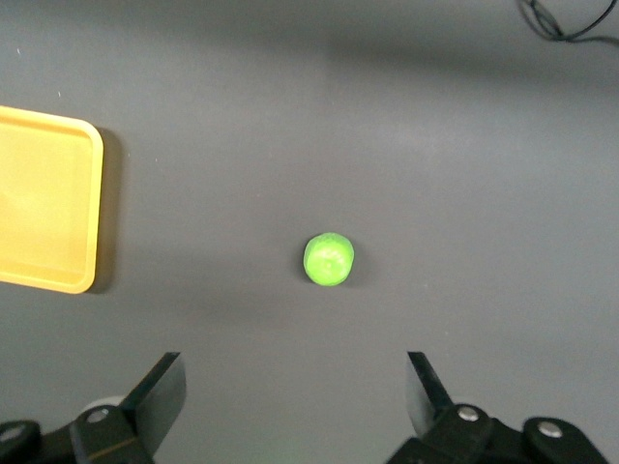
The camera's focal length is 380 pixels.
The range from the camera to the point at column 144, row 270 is 23.5 in.
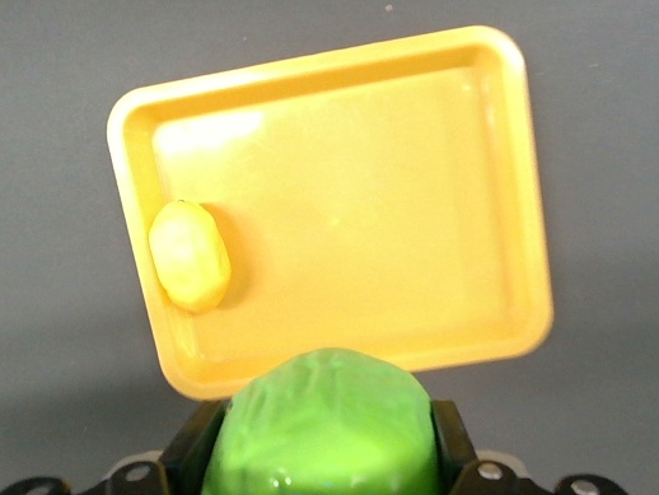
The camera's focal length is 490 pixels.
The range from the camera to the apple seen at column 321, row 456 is 4.1 in.
